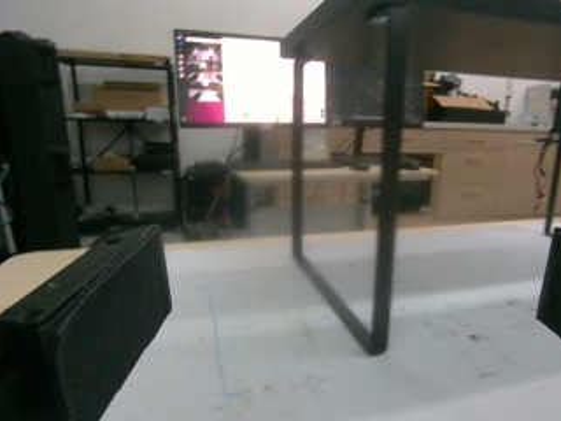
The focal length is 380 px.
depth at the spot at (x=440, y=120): 2.8 metres
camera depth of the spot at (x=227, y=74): 1.5 metres
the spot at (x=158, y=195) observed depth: 3.1 metres
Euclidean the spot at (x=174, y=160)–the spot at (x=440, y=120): 2.0 metres
